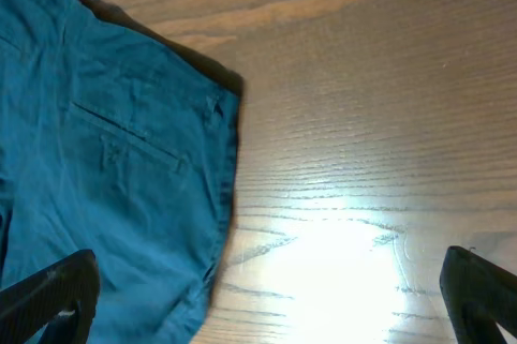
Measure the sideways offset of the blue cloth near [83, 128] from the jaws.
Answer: 7.8 inches left or so.
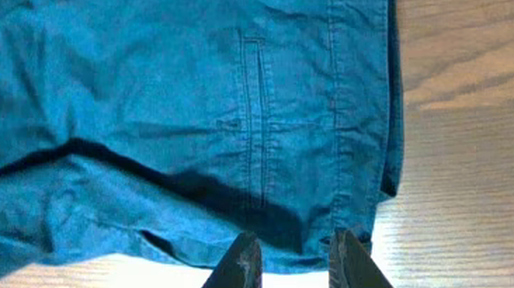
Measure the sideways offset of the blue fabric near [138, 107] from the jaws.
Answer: 4.9 inches left or so.
